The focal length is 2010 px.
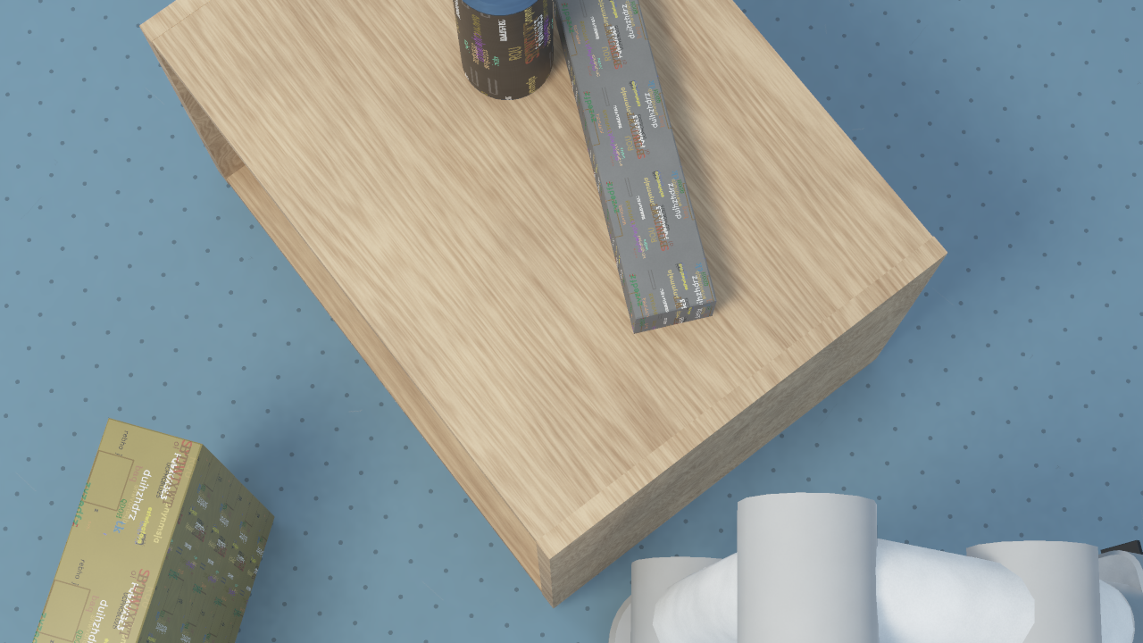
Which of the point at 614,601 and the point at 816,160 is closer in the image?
the point at 816,160

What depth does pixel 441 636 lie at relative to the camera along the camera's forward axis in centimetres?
134.8

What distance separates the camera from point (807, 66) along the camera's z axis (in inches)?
56.90

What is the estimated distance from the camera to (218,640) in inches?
50.72

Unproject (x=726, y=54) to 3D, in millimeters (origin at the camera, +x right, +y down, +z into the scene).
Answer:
(89, -154, 1159)

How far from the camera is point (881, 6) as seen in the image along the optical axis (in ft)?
4.78

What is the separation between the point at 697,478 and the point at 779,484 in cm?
12.9

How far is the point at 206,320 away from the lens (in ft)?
4.59

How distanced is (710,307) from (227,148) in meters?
0.42

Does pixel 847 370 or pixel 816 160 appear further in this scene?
pixel 847 370

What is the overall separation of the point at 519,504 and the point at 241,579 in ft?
0.96

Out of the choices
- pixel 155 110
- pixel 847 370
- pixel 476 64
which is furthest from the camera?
pixel 155 110

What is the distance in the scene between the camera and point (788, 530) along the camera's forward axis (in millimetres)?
914

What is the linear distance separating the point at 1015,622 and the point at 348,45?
0.50 meters

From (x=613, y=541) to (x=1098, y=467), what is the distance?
36.4cm

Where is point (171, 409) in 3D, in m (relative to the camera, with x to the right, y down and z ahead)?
(-0.276, 0.061, 1.385)

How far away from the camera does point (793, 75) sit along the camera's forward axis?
3.793 ft

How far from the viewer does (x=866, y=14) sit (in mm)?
1455

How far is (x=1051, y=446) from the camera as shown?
1380 millimetres

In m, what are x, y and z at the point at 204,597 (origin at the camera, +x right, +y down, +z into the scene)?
(-0.221, 0.167, 1.212)

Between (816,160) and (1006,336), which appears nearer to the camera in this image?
(816,160)

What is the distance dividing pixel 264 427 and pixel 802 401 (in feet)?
1.22

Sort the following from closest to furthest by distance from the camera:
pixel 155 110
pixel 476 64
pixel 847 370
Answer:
1. pixel 476 64
2. pixel 847 370
3. pixel 155 110
